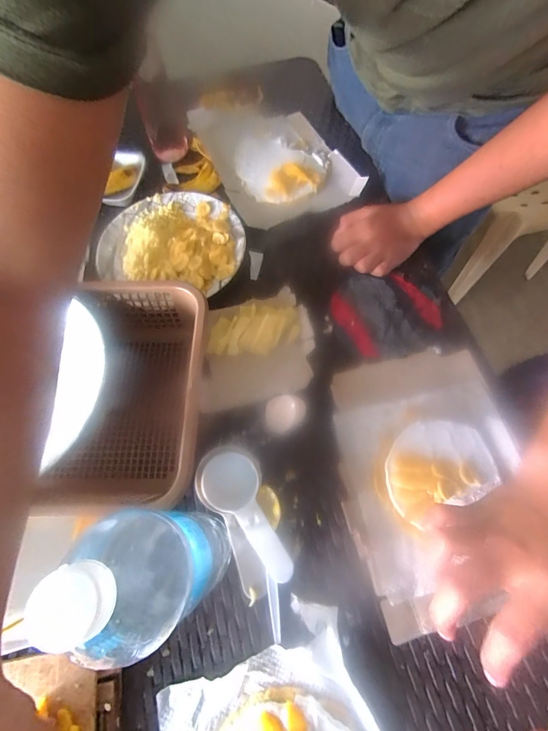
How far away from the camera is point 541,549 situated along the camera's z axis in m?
0.208

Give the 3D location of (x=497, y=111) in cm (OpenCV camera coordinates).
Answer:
(29.4, -33.3, 45.0)

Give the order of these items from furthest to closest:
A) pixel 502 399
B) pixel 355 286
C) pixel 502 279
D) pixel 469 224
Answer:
pixel 502 279, pixel 469 224, pixel 355 286, pixel 502 399

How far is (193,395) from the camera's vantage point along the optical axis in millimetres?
363

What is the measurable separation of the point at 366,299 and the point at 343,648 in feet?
1.386

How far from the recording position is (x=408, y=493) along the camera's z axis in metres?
0.392

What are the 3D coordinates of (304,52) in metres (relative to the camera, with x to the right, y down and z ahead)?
(0.087, -0.892, 0.976)

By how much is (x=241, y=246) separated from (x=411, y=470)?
401mm

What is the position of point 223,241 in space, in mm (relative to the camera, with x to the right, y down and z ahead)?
(-80, -195, 541)

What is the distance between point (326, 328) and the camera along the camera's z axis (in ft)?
1.610

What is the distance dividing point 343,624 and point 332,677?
4.6 cm

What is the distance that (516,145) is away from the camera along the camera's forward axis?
387mm

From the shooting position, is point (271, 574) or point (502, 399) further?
point (502, 399)

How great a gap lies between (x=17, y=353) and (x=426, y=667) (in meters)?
0.463

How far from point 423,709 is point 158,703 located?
264 mm

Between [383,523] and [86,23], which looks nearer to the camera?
[86,23]

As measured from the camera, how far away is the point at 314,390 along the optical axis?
0.453 metres

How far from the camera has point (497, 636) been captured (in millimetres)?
202

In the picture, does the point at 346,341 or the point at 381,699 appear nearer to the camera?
the point at 381,699

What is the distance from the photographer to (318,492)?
0.407 meters

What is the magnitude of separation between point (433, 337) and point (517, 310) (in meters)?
1.345

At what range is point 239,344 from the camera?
0.464 m

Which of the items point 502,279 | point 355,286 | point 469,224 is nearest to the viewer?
point 355,286
